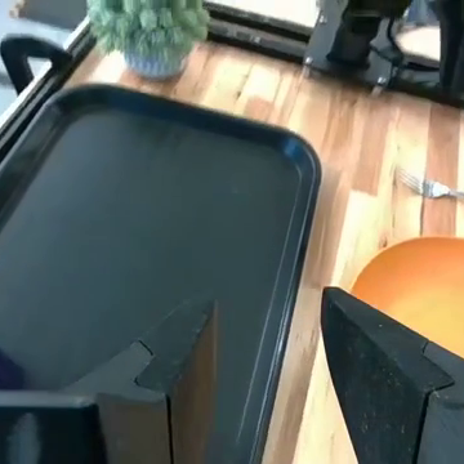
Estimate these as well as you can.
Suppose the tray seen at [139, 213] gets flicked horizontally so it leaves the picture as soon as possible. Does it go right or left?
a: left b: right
a
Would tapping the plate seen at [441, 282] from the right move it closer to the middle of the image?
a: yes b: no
a
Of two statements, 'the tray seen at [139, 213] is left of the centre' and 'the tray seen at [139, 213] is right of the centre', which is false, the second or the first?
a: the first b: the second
b
